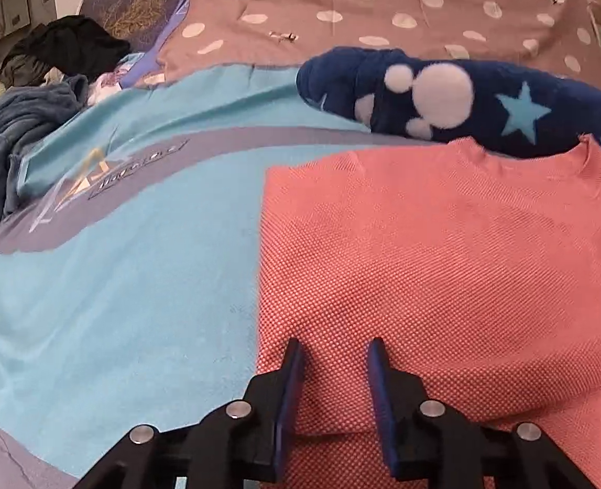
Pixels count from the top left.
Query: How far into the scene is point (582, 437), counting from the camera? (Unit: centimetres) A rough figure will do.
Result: 7 centimetres
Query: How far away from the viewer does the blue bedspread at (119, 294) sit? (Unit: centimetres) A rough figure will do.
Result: 17 centimetres
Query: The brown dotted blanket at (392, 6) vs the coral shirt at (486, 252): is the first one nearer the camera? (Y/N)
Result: N
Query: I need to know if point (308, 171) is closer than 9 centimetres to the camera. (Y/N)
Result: N
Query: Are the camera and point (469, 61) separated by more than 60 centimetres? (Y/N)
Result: N
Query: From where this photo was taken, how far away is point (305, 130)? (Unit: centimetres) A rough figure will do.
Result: 33 centimetres
